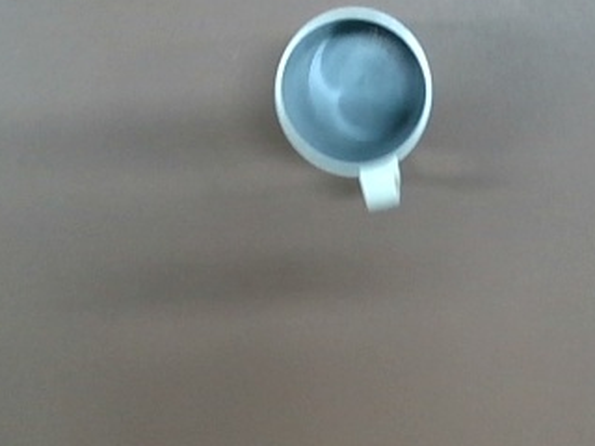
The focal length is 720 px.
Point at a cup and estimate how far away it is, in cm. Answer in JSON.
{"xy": [354, 71], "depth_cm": 46.6}
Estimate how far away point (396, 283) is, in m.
0.505
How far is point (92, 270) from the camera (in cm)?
52.4
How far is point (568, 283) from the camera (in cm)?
49.4
